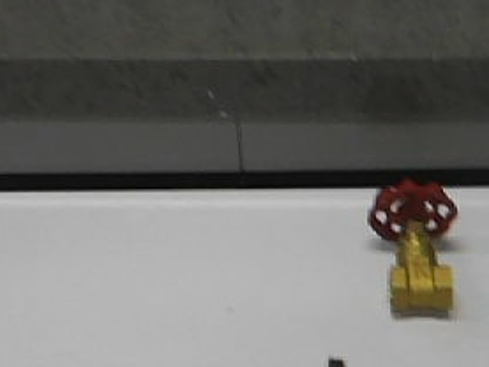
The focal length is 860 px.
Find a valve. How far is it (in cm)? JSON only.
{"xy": [412, 212], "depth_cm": 50.6}
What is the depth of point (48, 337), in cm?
47.0
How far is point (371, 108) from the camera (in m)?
0.539
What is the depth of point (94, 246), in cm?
53.3
